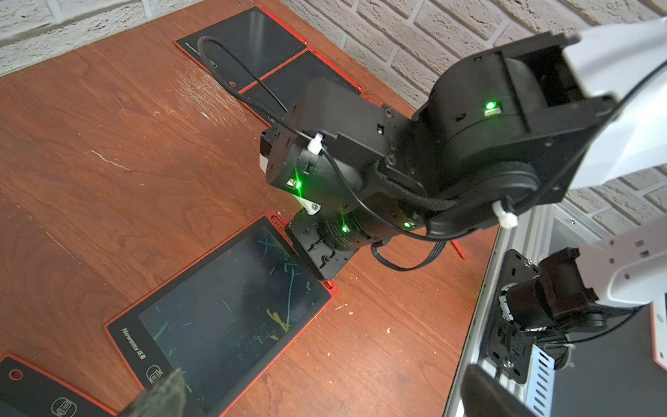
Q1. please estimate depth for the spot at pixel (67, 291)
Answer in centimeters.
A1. 28.3

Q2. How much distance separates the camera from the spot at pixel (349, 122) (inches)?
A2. 6.5

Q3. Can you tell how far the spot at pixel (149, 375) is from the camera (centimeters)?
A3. 27.3

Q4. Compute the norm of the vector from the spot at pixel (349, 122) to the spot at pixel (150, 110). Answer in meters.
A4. 0.374

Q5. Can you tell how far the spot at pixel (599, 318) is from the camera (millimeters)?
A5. 336

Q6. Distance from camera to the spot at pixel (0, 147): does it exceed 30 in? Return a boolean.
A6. False

